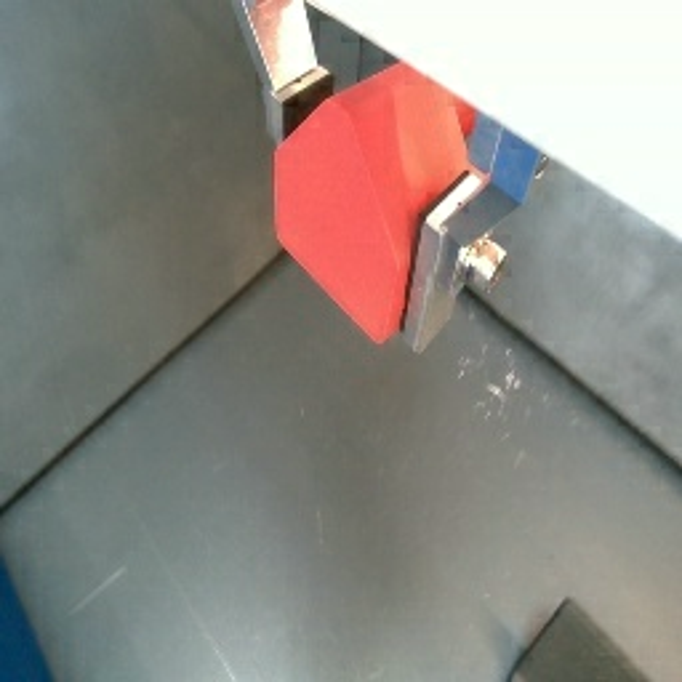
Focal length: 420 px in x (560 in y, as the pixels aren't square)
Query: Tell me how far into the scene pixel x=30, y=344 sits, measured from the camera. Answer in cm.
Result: Approximately 24 centimetres.
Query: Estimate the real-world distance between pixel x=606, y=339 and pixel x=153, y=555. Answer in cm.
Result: Approximately 30 centimetres.
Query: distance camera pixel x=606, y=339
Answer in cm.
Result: Approximately 28 centimetres.
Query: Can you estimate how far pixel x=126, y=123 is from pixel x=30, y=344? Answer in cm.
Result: Approximately 12 centimetres.
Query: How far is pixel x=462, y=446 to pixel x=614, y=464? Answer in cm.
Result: Approximately 10 centimetres.
